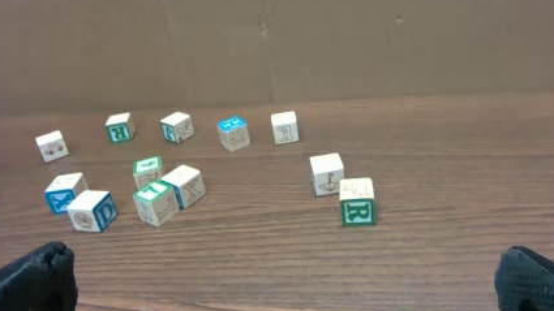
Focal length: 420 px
Cutting a strip off one side of this photo to lose the teal-lettered cube at pixel x=356, y=186 but keep the blue-marked cube at pixel x=69, y=185, which side should I cut, right or left? right
If the image were rotated 180 degrees in its own plane, which side of the teal-lettered cube at pixel x=356, y=186 would the blue-marked cube at pixel x=69, y=185 be on, right or left? right
